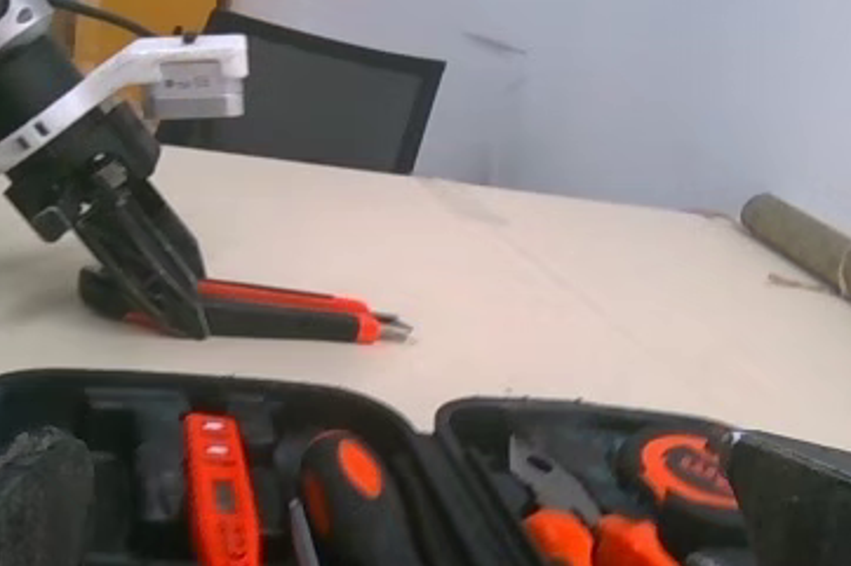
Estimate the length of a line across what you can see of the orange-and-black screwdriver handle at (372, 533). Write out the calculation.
Real size ≈ 2.2 cm
Opposite edges: (333, 553), (405, 517)
Apparent size = √((405 - 333)² + (553 - 517)²) = 80 px
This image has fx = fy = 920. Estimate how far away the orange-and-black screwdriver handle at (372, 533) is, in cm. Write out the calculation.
Depth = focal length × real size / apparent size = 920 × 2.2 / 80 = 25.3 cm
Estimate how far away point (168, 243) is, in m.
0.403
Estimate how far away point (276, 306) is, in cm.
43.3
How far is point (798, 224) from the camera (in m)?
0.779
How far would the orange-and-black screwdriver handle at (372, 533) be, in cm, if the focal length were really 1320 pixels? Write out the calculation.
Depth = focal length × real size / apparent size = 1320 × 2.2 / 80 = 36.3 cm
